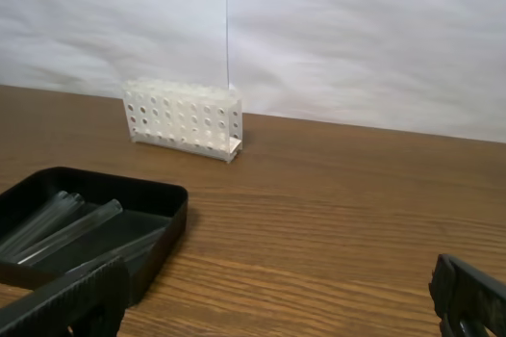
How far does the camera sit from the test tube @ (37,251)? Tell me briefly.
Estimated at 31.0 centimeters.
Work out how far the black tray @ (153,201) is from the camera's viewpoint. Tell me briefly.
Around 35.9 centimeters.
I need to line up with the test tube @ (37,251). How far sideways? Answer in a sentence.
I'd say 24.3 centimeters to the left.
Determine whether the black tray @ (153,201) is positioned to the right of the gripper in the frame.
No.
